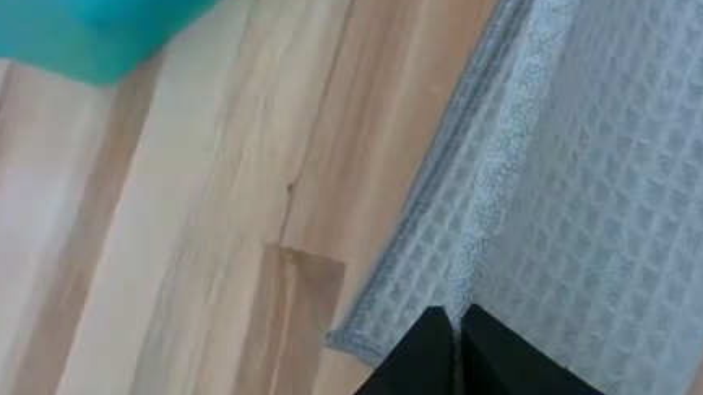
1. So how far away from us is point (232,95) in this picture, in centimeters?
24.5 cm
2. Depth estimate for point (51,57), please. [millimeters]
262 mm
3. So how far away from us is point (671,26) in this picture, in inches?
6.0 in
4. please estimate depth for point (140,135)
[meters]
0.268 m
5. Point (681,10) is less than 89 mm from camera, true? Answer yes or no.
no
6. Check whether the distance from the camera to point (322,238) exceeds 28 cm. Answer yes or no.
no
